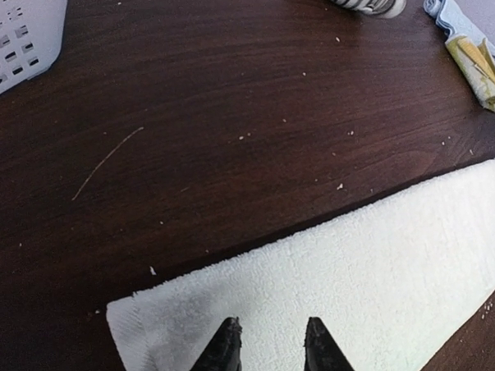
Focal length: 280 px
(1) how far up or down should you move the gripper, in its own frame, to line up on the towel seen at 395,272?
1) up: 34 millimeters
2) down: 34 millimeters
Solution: 2
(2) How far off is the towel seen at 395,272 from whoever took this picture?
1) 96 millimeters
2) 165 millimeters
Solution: 2
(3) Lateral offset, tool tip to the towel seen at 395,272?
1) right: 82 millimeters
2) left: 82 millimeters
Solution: 1
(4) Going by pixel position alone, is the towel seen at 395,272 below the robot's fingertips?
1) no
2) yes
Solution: 1
